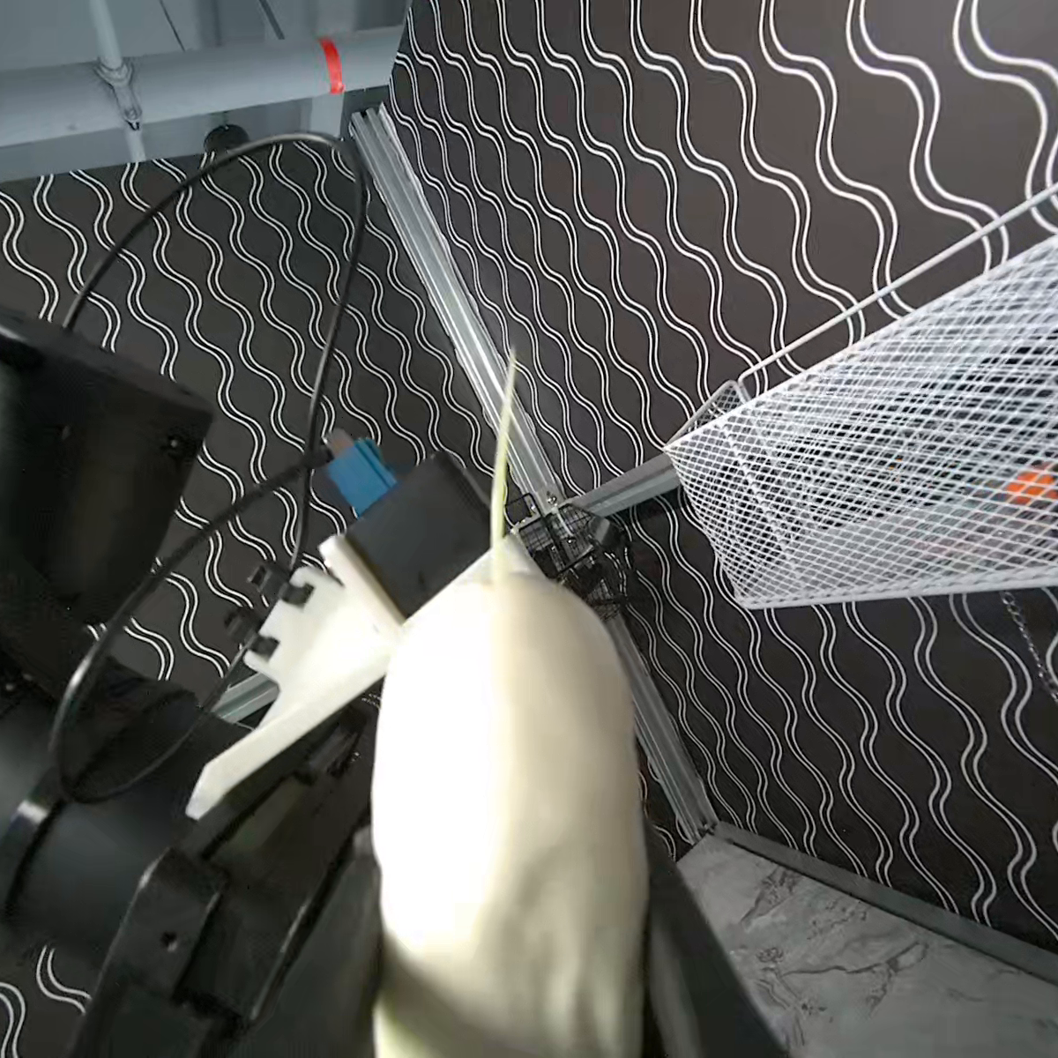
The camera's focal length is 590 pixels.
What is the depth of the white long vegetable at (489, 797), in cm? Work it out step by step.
Physical span ≈ 3.4 cm
Endpoints: (372, 797), (641, 797)
Span in pixels = 641 - 372 = 269 px
Distance = focal length · physical span / span in pixels = 590 · 3.4 / 269 = 7.5 cm
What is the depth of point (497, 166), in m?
0.639
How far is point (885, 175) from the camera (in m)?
0.340
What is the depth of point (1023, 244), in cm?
29.7
